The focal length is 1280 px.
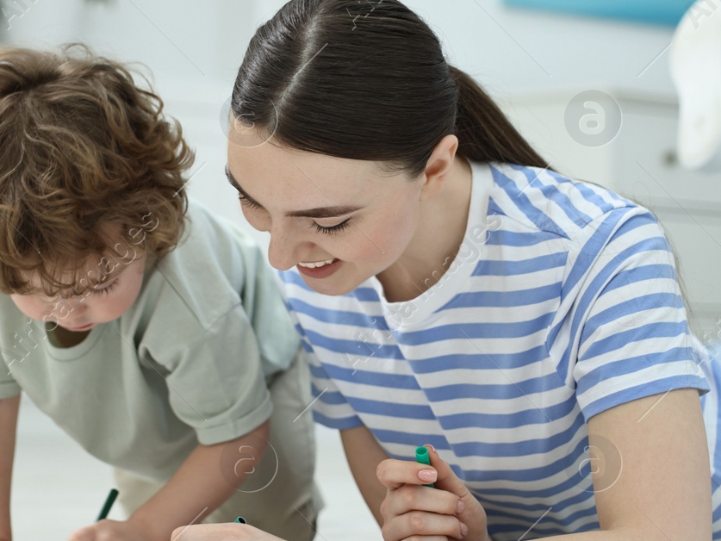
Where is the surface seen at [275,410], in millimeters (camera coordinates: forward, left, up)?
(1334, 89, -146)

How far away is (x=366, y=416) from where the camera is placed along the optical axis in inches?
45.3

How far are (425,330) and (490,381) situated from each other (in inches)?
2.6

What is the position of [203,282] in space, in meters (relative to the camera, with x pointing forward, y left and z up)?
(1.17, 0.14, -0.01)

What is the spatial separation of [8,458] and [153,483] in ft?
0.87

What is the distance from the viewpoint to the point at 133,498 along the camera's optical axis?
152 cm

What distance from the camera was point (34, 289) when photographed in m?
1.05

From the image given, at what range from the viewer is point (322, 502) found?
1.48 meters

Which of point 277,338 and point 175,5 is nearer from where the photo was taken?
point 277,338

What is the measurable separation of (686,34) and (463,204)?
83cm

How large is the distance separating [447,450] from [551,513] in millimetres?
116

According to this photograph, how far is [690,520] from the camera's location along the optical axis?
0.87 m

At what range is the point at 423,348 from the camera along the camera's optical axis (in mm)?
1049

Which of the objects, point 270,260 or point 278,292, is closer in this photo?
point 270,260

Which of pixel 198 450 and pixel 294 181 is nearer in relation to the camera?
pixel 294 181

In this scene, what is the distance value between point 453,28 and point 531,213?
226 centimetres

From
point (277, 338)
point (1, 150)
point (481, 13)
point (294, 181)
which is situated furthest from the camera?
point (481, 13)

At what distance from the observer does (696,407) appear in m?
0.90

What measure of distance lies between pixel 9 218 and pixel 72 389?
25 centimetres

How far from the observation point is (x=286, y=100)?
889 mm

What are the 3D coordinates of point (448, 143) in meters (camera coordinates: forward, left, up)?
(0.96, -0.07, 0.10)

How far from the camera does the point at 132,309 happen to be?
45.8 inches

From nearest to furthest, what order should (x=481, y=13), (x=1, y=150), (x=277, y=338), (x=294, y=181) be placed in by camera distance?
(x=294, y=181), (x=1, y=150), (x=277, y=338), (x=481, y=13)
